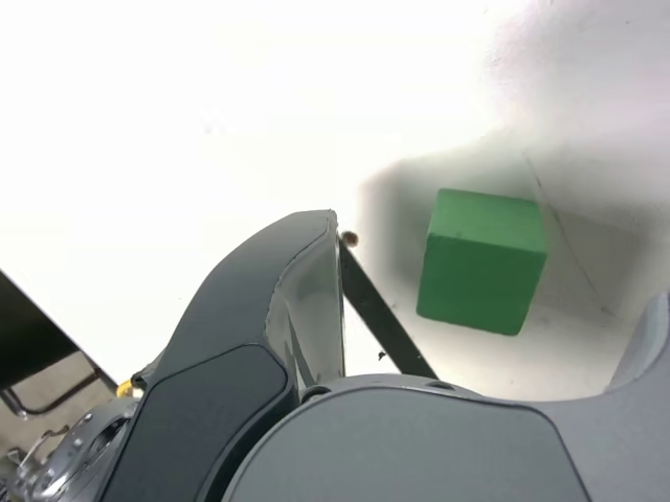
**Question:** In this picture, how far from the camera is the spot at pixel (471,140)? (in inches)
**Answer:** 6.3 inches

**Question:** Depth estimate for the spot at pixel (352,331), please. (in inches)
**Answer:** 9.5 inches

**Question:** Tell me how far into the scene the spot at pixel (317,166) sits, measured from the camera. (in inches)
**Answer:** 7.5 inches

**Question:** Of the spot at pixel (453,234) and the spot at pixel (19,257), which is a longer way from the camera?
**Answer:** The spot at pixel (19,257)

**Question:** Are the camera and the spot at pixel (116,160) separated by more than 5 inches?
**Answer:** Yes

